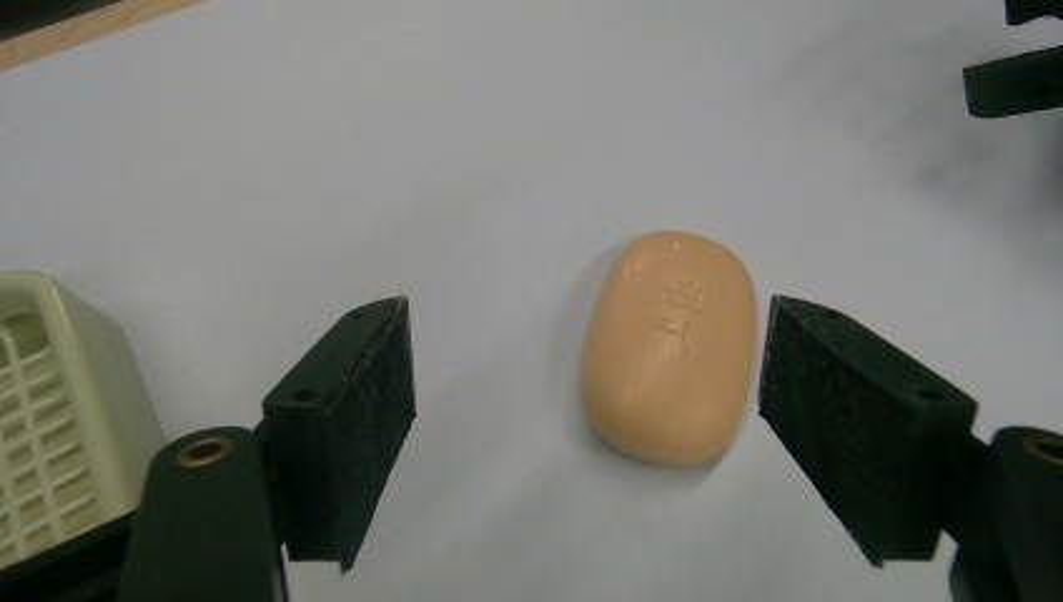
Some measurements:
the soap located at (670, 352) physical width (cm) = 5.6
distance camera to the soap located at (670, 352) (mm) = 179
